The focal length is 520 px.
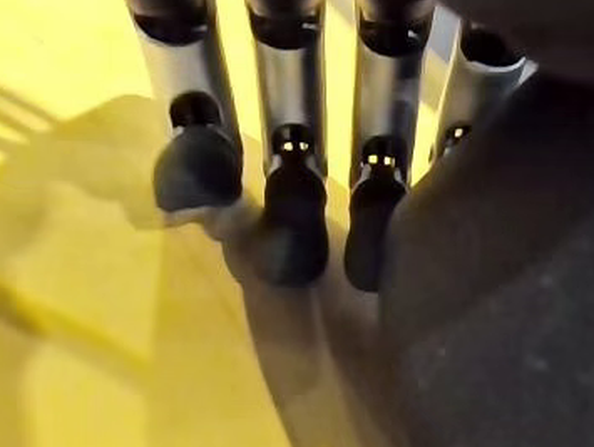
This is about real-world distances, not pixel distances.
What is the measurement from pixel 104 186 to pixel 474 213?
0.266 feet

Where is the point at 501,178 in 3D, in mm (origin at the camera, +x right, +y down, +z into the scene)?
(24, -5, 61)

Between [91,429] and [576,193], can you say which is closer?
[576,193]

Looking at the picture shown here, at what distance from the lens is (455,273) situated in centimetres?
5.9

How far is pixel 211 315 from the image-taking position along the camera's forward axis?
0.351 ft

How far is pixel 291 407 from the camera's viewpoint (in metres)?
0.097

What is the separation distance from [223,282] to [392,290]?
54mm

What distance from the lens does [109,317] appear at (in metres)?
0.100

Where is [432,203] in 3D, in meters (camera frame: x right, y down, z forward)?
(0.018, -0.003, 0.069)

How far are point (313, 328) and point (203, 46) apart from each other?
5.9cm

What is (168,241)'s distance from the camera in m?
0.112

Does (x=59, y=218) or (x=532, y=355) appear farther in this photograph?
(x=59, y=218)

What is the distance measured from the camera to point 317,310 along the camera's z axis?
0.118 m

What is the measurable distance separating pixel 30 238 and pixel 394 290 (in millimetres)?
72

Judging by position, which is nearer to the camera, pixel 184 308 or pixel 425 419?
pixel 425 419

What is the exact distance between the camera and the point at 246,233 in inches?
4.78

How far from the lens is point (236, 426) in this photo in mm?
94

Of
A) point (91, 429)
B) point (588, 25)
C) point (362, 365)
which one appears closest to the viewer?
point (588, 25)

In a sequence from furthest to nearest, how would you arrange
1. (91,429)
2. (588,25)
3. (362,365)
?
(362,365) > (91,429) > (588,25)

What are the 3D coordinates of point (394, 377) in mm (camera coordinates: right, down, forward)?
(11, 18, 59)

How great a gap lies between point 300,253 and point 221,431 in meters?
0.041

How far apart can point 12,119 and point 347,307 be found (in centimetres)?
8.3

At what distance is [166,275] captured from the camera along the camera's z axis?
0.108m
